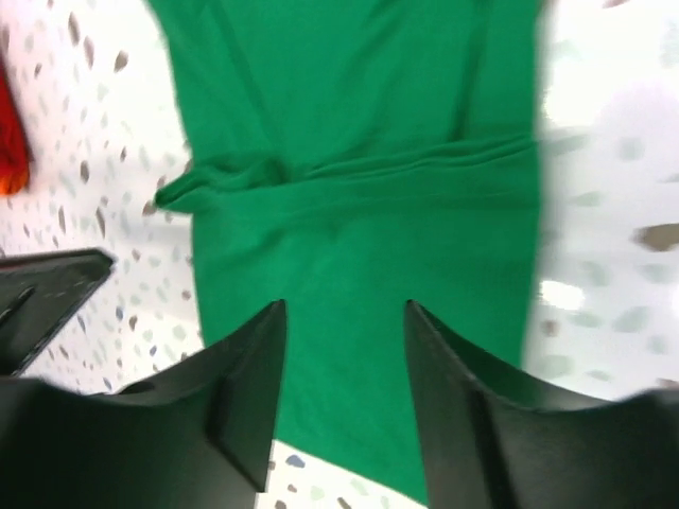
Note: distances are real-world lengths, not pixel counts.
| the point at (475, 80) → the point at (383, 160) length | 5.1cm |
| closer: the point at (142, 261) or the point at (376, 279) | the point at (376, 279) |
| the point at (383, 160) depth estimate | 19.2cm |
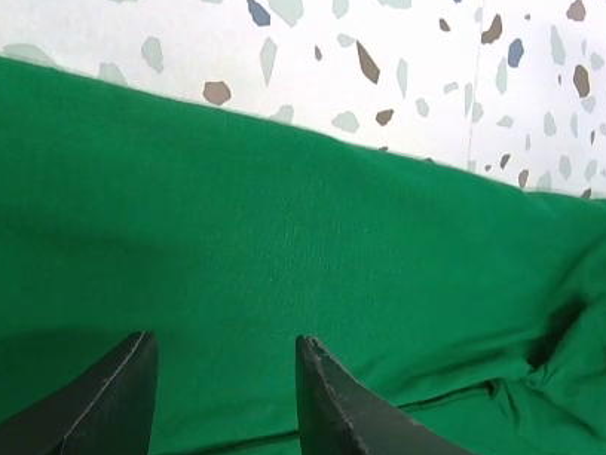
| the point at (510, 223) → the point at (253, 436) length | 16.2cm |
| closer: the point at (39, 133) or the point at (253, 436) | the point at (39, 133) |
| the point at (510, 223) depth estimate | 28.4cm |
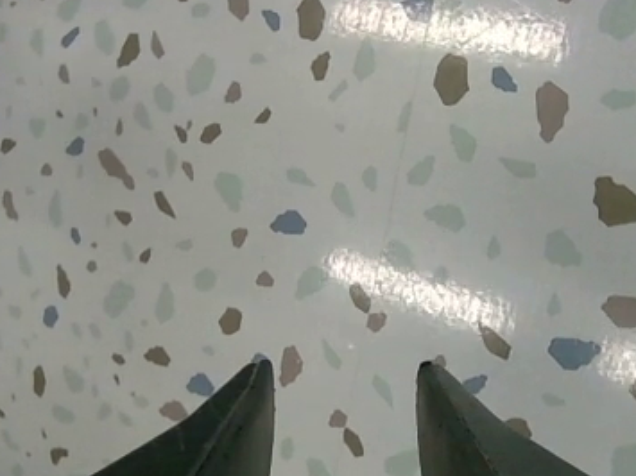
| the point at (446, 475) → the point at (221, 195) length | 25.3cm |
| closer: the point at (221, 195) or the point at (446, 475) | the point at (446, 475) |
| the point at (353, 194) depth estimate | 30.1cm |
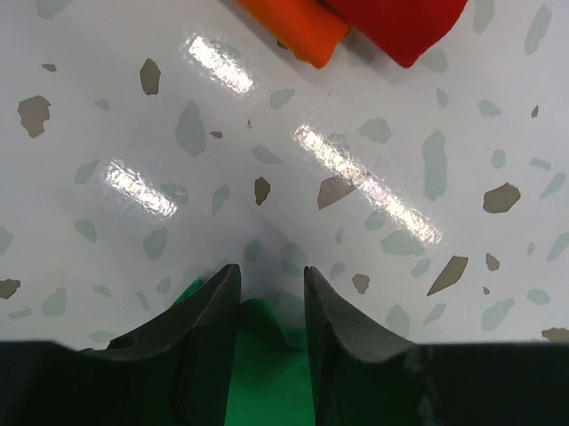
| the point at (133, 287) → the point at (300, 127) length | 10.8cm |
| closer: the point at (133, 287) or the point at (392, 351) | the point at (392, 351) |
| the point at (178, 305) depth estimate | 9.8cm |
